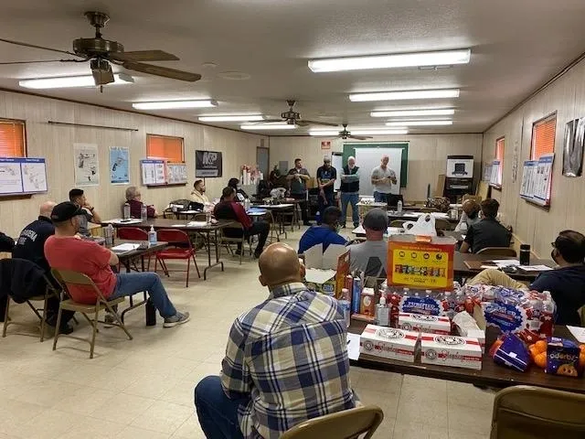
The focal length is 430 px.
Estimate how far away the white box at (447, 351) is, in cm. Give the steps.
Edges: (420, 347), (482, 355)
Real size ≈ 25.4 cm
Size in pixels = sqrt((482 - 420)^2 + (355 - 347)^2) = 63 px
Depth = focal length * real size / size in pixels = 430 * 25.4 / 63 = 173.4 cm
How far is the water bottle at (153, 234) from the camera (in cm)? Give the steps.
Edges: (151, 224), (153, 244)
Real size ≈ 21.2 cm
Size in pixels = sqrt((153 - 151)^2 + (244 - 224)^2) = 20 px
Depth = focal length * real size / size in pixels = 430 * 21.2 / 20 = 455.8 cm
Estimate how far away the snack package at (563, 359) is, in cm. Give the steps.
Edges: (563, 338), (563, 376)
Real size ≈ 14.5 cm
Size in pixels = 376 - 338 = 38 px
Depth = focal length * real size / size in pixels = 430 * 14.5 / 38 = 164.1 cm
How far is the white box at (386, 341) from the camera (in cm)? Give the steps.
Edges: (360, 338), (416, 347)
Real size ≈ 24.2 cm
Size in pixels = sqrt((416 - 360)^2 + (347 - 338)^2) = 57 px
Depth = focal length * real size / size in pixels = 430 * 24.2 / 57 = 182.6 cm
